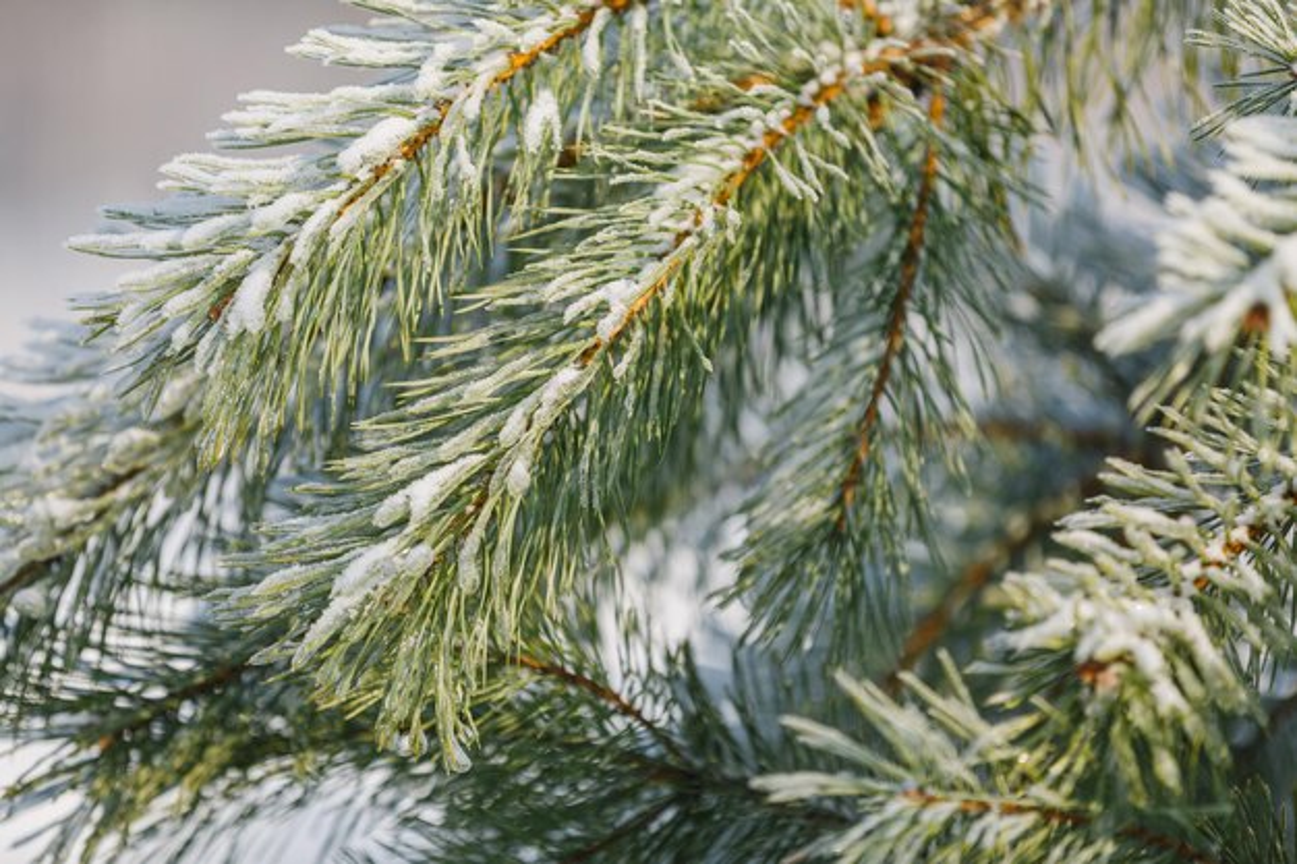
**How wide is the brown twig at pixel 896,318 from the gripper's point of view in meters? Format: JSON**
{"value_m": 0.004}

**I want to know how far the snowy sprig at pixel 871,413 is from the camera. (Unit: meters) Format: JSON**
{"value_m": 0.632}

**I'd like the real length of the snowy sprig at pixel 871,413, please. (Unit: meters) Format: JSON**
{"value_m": 0.191}

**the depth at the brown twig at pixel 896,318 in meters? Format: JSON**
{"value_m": 0.637}

